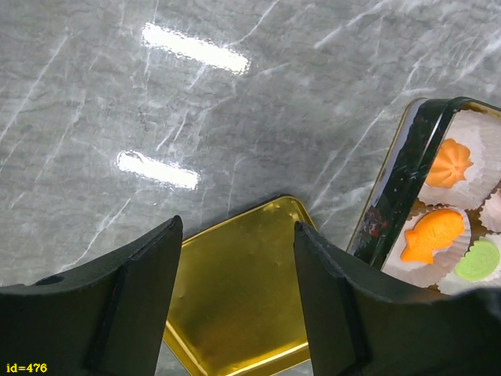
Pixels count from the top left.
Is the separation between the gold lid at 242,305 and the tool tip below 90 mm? No
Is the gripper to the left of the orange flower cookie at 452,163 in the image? Yes
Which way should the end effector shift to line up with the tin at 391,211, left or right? right
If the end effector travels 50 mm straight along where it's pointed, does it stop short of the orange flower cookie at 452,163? Yes
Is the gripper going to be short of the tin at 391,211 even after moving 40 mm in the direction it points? Yes
